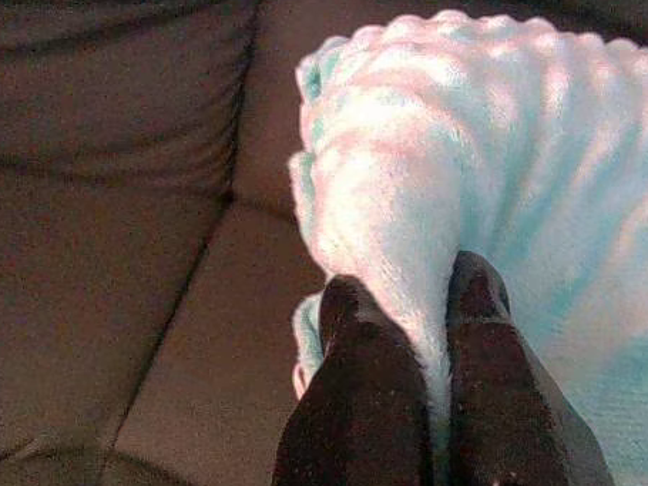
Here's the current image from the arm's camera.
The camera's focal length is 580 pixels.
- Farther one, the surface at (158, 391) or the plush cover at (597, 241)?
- The surface at (158, 391) lies farther out.
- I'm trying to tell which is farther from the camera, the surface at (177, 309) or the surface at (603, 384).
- It's the surface at (177, 309).
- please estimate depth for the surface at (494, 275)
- That's 0.09 m.
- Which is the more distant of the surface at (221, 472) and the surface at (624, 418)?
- My answer is the surface at (221, 472).
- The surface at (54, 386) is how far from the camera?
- The camera is 0.44 m from the surface at (54, 386).
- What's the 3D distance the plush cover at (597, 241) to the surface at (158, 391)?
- About 0.40 m apart.
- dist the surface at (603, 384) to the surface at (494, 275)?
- About 0.04 m, straight-line.
